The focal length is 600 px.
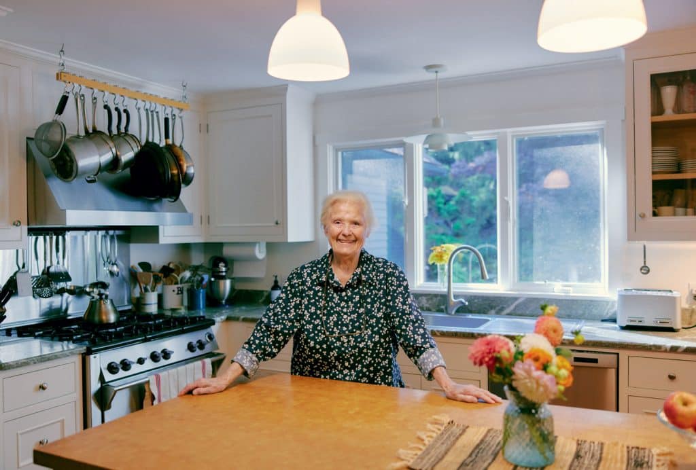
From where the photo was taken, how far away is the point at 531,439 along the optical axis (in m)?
1.31

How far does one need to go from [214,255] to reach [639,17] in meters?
3.63

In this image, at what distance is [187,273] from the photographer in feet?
13.8

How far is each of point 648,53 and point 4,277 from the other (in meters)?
3.45

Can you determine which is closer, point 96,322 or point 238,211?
point 96,322

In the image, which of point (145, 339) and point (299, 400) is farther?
point (145, 339)

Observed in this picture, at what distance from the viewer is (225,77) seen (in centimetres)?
357

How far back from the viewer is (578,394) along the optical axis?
287 centimetres

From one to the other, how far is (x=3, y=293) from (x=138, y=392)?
0.86m

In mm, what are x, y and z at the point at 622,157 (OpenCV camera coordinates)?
(1505, -422, 3289)

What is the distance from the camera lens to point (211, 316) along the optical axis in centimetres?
368

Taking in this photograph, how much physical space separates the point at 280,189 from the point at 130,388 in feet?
5.00

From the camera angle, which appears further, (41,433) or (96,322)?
(96,322)

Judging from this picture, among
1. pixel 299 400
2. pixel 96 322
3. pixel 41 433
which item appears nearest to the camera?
pixel 299 400

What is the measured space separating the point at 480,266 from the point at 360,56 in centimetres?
139

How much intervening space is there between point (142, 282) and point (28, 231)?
851 millimetres

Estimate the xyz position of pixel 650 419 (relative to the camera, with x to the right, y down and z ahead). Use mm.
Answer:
(836, 510, 1659)

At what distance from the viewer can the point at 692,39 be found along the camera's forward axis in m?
2.81

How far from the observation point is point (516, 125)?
3551 millimetres

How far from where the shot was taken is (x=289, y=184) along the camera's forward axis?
387 centimetres

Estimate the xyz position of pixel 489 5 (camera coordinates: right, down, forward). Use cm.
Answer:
(58, -94, 244)

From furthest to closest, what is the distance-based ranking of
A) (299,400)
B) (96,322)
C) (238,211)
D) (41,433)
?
(238,211) > (96,322) > (41,433) > (299,400)

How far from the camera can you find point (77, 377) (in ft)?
9.08
